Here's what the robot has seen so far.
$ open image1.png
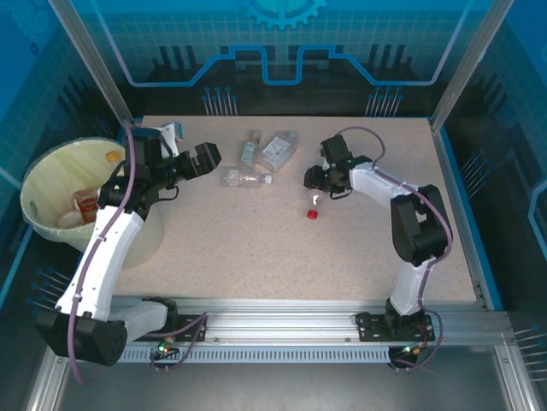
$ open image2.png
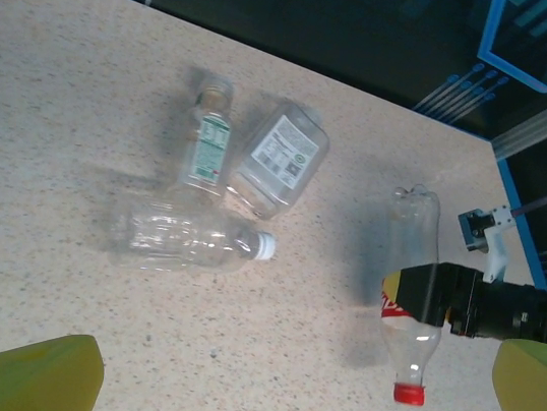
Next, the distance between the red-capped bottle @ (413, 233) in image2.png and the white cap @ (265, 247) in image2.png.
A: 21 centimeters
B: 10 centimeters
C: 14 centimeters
A

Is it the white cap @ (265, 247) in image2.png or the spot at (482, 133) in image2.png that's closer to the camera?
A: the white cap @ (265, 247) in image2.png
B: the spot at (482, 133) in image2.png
A

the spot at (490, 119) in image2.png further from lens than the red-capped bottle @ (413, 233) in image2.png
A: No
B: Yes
B

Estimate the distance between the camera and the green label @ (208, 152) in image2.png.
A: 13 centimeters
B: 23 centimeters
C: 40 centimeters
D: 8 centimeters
C

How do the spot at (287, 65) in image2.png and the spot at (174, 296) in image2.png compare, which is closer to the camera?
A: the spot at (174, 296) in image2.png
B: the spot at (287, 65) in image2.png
A

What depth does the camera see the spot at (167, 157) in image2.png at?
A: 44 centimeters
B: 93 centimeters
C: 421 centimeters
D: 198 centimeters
A

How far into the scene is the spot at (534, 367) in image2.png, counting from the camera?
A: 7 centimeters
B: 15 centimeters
A

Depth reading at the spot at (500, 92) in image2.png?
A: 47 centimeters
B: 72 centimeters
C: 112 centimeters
B

